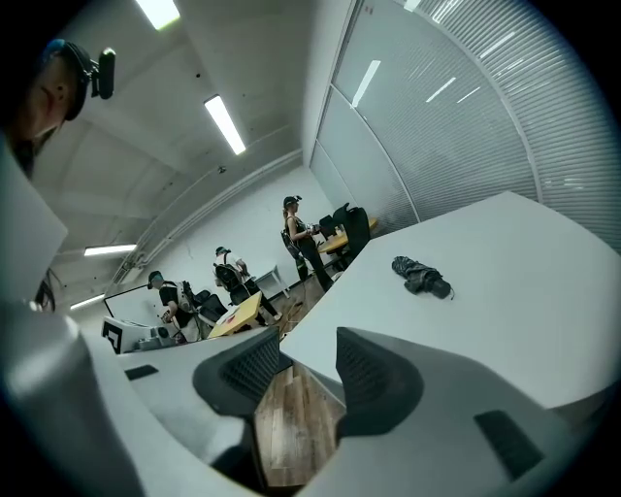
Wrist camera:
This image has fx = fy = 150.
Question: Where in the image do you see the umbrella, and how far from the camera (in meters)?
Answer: column 422, row 277, 0.32 meters

